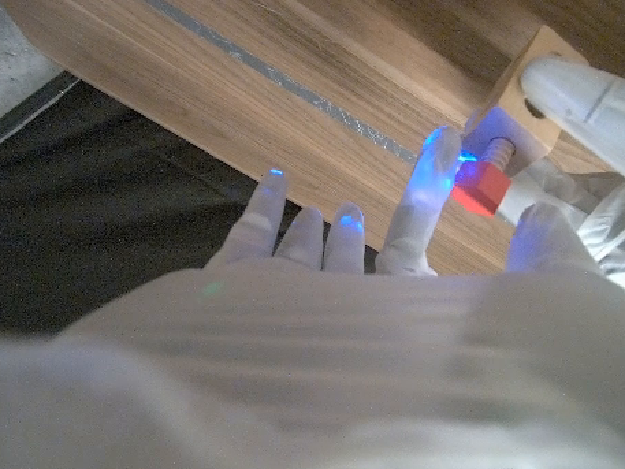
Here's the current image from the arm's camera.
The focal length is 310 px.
What is the depth value of the wooden block at (510,95)? No need to be exact. Don't use digits.
Answer: Thirteen centimetres
whats closer to the camera the spot at pixel (56,123) or the spot at pixel (209,332)
Answer: The spot at pixel (209,332)
How far is the spot at pixel (326,308) from me, looking through this camera? No need to be exact. Don't use digits.
Answer: Seven centimetres
What depth does the camera see the spot at pixel (323,134) at? No need to be exact. Don't use digits.
Answer: Thirty-nine centimetres
I want to know how far the spot at pixel (142,241) is from the camera. No need to be exact. Don't use digits.
Answer: Fifty-four centimetres
Can you tell me which is farther away, the spot at pixel (375,82) or the spot at pixel (252,97)?
Answer: The spot at pixel (252,97)
distance the spot at pixel (326,308) and the wooden block at (510,95)
No need to be exact. Don't use digits.
Answer: Fourteen centimetres
